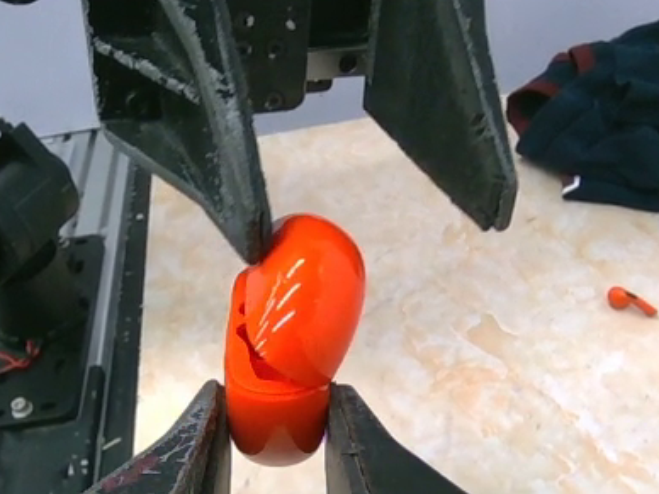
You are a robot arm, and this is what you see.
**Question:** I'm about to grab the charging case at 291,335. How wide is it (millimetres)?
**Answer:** 23 millimetres

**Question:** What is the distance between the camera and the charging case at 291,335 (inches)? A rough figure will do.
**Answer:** 5 inches

